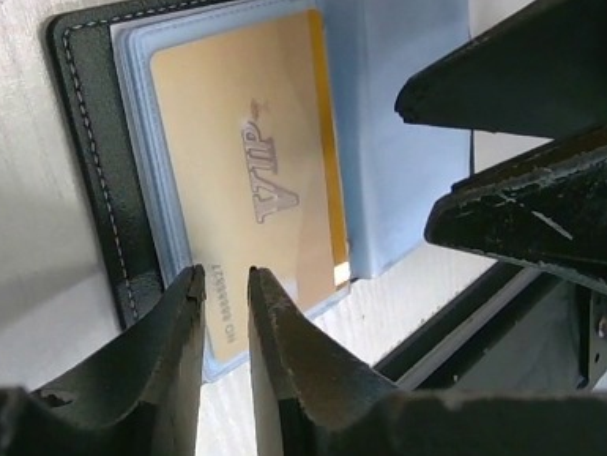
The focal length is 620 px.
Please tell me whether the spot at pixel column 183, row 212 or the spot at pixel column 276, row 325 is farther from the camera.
The spot at pixel column 183, row 212.
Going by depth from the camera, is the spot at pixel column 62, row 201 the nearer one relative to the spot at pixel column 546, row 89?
Yes.
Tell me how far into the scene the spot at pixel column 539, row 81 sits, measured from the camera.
About 17.4 cm.
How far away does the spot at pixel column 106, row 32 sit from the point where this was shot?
About 12.6 cm.
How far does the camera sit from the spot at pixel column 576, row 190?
About 13.0 cm.
